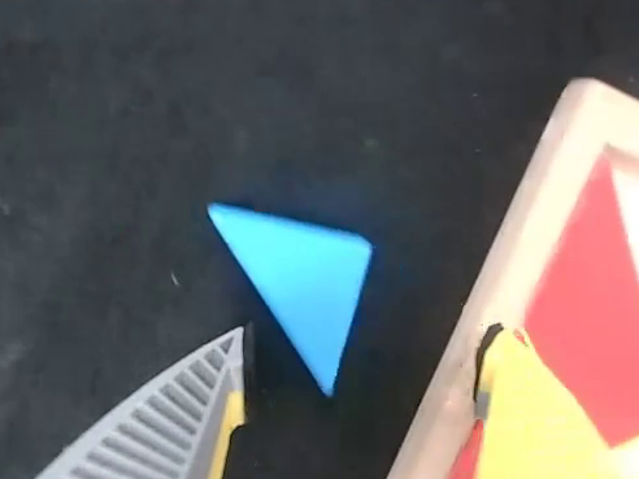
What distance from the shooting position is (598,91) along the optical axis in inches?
5.31

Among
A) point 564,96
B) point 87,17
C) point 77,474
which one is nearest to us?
point 77,474

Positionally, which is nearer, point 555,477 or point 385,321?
point 555,477

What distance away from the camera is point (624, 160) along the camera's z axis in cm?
14.0

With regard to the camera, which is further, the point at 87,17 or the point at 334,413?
the point at 334,413

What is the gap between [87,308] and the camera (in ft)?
0.40

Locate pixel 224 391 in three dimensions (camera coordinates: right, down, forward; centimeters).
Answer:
(-1.8, 2.8, 10.8)

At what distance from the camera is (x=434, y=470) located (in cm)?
13.9

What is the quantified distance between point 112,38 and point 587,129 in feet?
0.34

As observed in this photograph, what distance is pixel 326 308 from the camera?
0.420ft

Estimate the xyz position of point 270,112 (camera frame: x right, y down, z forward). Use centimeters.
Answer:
(-1.0, -2.7, 12.4)

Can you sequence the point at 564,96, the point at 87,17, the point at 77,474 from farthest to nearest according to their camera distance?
the point at 564,96 > the point at 87,17 > the point at 77,474

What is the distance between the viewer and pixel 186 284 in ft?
0.42

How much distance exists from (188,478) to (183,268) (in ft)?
0.16

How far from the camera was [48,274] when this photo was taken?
0.12 metres

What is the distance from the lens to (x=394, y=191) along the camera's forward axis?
0.436 feet

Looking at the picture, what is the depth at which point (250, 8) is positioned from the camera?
12.0 centimetres

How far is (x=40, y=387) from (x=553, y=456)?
0.10 meters

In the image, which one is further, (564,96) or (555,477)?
(564,96)

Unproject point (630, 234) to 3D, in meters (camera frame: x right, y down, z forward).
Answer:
(0.073, -0.001, 0.145)

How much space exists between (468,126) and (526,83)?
16 millimetres

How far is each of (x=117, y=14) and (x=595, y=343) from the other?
0.416ft

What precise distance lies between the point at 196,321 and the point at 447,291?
0.06m
